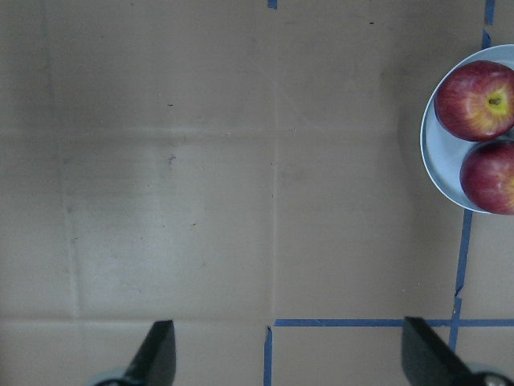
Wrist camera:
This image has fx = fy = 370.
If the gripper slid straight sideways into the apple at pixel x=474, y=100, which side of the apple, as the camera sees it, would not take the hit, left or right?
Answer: right
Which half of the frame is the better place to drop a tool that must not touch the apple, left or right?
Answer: left
